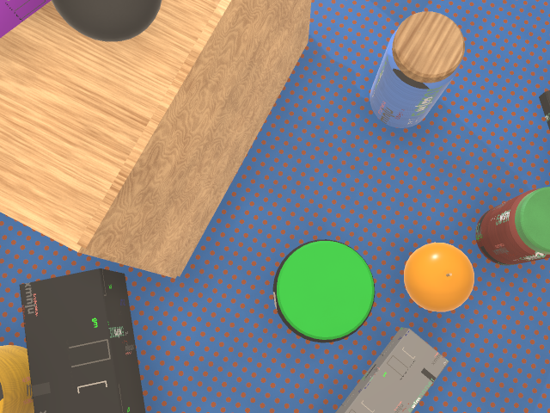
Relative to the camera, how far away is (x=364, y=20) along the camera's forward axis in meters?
0.606

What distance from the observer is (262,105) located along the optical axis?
0.540 metres

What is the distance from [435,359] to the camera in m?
0.502

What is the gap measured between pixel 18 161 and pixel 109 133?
0.165 feet

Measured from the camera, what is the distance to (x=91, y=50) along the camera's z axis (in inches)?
12.69

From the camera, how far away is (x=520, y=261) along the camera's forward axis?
1.665ft

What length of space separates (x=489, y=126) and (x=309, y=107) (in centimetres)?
19.2

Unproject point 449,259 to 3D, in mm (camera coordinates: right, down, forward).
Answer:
(158, 48, 499)

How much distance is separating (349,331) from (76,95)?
0.256 metres

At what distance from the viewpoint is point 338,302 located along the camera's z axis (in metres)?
0.433

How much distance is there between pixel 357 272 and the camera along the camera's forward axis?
0.437 metres

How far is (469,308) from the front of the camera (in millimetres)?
548

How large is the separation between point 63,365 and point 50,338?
25mm

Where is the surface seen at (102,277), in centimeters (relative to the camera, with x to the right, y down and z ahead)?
(-14.7, 6.1, 49.1)

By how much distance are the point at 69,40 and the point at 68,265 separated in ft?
0.977

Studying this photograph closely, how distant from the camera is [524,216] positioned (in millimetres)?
450

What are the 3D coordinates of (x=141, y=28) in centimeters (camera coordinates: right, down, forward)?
(-7.0, -9.3, 29.9)
